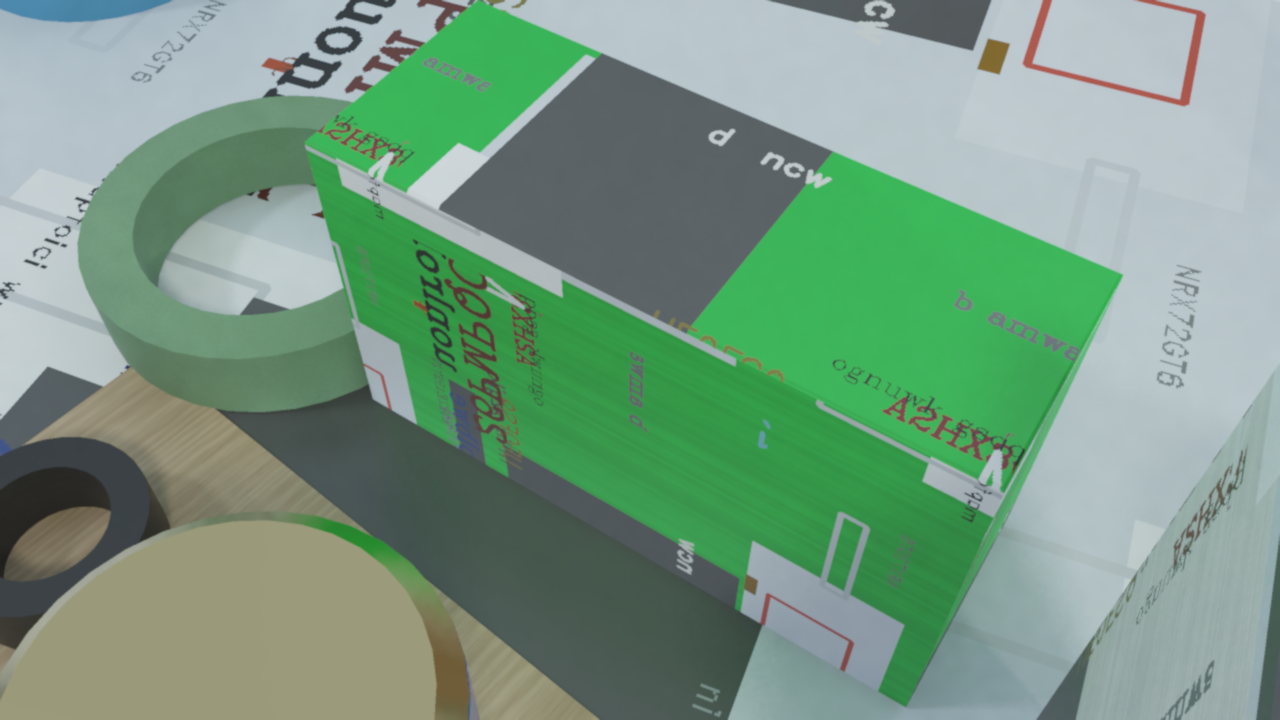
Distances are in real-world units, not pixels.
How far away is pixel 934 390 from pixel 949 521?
2.5cm

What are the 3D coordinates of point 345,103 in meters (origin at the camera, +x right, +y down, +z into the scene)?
(-0.093, -0.081, 0.387)

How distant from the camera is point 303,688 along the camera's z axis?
165 mm

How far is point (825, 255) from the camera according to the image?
0.825 feet

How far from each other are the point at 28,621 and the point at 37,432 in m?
0.07

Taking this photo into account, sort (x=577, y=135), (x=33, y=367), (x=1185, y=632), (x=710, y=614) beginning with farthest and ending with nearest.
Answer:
(x=33, y=367) → (x=710, y=614) → (x=577, y=135) → (x=1185, y=632)

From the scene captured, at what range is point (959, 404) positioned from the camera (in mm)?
228

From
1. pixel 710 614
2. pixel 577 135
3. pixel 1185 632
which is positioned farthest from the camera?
pixel 710 614

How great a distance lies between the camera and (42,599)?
28.6cm

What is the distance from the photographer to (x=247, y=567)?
17.7 cm

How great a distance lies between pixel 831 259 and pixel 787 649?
4.14 inches

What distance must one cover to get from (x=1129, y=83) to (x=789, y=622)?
0.26 m

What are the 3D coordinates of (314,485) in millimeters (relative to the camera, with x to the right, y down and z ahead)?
(-87, 34, 330)

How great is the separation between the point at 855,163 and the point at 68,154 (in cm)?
27.6

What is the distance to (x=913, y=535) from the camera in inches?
9.53

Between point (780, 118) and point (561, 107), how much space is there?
0.16 m

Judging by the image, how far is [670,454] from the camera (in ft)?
0.90

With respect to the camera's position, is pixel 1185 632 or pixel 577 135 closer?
pixel 1185 632

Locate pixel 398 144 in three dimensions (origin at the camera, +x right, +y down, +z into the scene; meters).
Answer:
(-0.053, -0.047, 0.270)

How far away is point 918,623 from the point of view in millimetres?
264

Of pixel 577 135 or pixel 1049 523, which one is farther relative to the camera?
pixel 1049 523

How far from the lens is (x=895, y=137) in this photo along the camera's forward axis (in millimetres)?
418
